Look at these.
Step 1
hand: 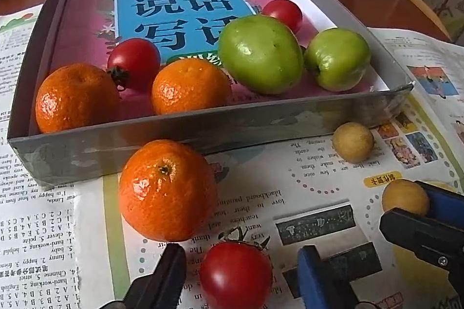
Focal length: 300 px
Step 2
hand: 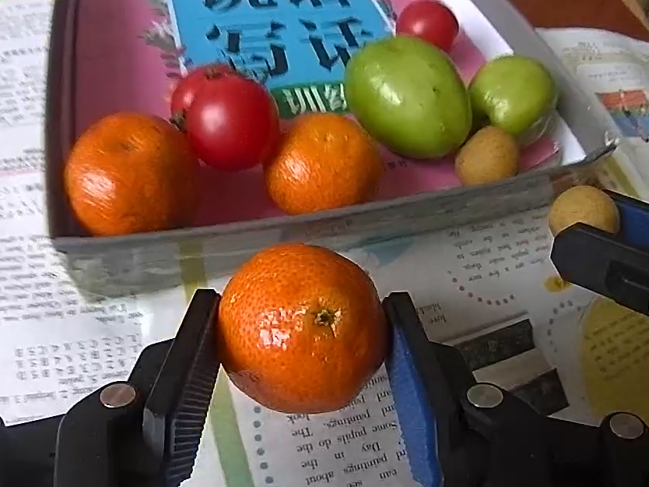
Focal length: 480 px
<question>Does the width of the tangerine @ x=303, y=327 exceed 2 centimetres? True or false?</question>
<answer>True.</answer>
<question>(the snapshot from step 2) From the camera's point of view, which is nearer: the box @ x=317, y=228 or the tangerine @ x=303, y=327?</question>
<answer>Closer: the tangerine</answer>
